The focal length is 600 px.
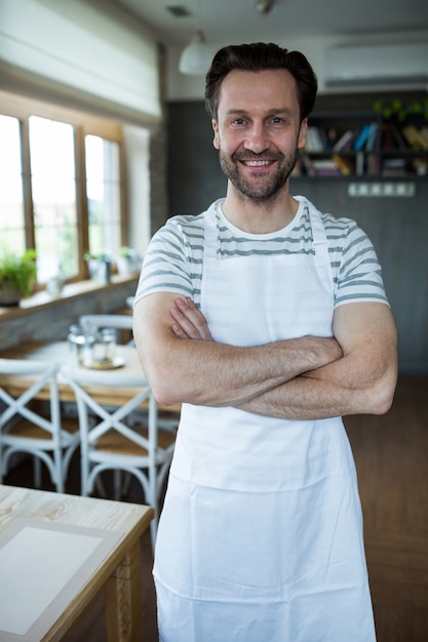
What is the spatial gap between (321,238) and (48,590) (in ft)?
3.14

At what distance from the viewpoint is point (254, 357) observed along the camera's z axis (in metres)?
1.27

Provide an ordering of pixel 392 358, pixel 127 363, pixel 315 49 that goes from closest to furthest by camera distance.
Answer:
pixel 392 358 < pixel 127 363 < pixel 315 49

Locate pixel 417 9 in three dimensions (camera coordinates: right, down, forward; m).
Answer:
(1.56, -2.39, 4.57)

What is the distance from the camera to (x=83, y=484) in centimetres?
282

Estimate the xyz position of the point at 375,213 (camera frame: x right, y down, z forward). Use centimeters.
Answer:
(151, -101, 560)

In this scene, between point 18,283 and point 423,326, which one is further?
point 423,326

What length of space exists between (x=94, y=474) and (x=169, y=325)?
168 centimetres

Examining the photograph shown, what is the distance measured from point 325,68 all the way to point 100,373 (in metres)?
3.89

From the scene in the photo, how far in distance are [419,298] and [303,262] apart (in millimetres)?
4617

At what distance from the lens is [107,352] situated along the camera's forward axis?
3105 mm

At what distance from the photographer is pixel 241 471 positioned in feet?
4.44

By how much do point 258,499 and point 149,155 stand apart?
4.55 metres

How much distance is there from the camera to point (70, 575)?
118 cm

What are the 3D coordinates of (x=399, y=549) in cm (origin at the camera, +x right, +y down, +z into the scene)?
(87, 107, 280)

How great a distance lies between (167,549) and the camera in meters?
1.40

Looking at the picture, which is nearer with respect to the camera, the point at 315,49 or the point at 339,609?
the point at 339,609

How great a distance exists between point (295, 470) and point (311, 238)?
1.79 feet

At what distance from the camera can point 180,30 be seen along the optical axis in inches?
202

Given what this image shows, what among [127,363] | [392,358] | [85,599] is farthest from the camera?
[127,363]

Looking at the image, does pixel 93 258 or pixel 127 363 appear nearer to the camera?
pixel 127 363

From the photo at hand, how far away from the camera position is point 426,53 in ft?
16.5

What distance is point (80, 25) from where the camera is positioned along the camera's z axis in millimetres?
3996
